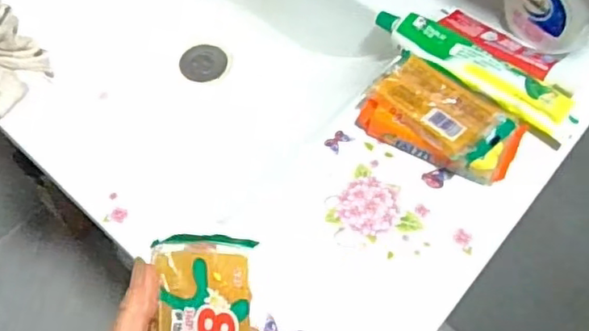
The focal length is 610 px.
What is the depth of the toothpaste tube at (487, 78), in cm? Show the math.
Opposite edges: (383, 11), (573, 125)
Physical size ≈ 20.5 cm
Size in the image = √((573 − 383)² + (125 − 11)²) = 222 px
Distance from the camera = focal length × physical size ÷ size in the image = 610 × 20.5 ÷ 222 = 56.3 cm
